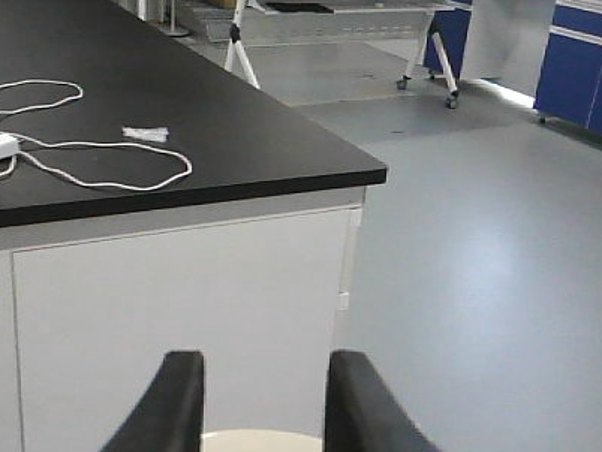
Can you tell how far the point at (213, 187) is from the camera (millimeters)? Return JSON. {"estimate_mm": 1002}
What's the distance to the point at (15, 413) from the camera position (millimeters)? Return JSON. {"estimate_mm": 1009}
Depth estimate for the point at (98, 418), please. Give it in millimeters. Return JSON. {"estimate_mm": 1077}
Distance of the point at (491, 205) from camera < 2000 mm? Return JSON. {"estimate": false}
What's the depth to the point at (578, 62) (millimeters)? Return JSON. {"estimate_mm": 3941}
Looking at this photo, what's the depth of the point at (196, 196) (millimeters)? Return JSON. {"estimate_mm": 995}
